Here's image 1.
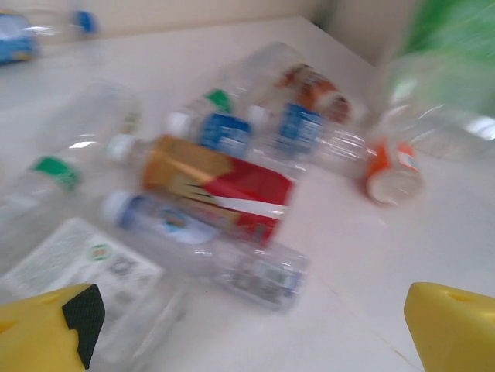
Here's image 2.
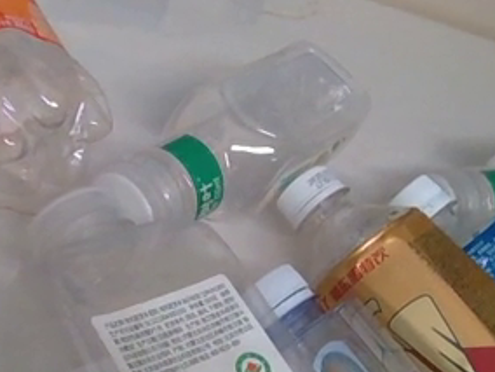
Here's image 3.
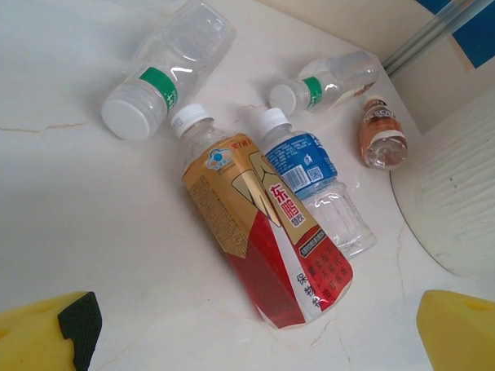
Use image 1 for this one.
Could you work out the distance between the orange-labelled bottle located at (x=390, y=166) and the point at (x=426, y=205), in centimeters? 10.5 cm
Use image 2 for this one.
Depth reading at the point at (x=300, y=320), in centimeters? 27.5 cm
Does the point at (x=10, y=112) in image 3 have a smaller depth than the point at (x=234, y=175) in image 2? Yes
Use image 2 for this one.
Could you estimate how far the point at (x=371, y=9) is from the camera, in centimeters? 59.4 cm
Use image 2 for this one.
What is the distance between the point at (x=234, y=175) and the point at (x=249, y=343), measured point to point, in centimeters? 9.4 cm
